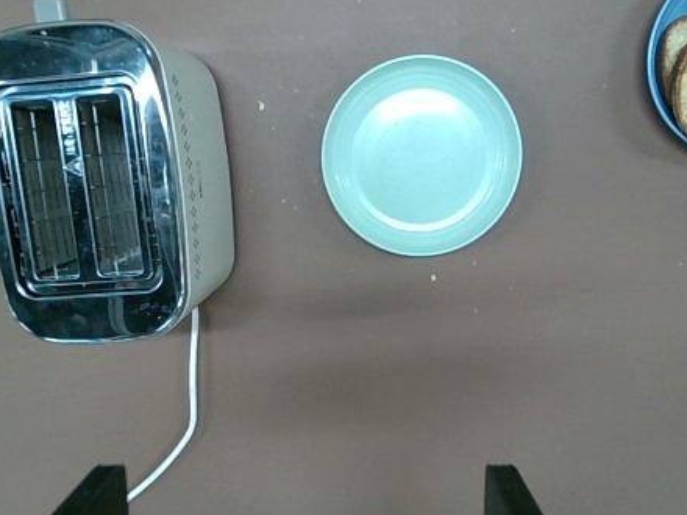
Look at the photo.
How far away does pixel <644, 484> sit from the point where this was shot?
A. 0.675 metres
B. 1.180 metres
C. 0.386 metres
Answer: A
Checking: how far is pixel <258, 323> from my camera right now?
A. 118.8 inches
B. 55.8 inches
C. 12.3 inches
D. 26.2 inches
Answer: D
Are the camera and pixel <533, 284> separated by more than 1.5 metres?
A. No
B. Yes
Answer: A
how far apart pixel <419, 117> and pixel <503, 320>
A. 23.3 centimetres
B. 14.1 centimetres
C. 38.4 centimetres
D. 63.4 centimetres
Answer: A
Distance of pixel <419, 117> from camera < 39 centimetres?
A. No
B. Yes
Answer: A
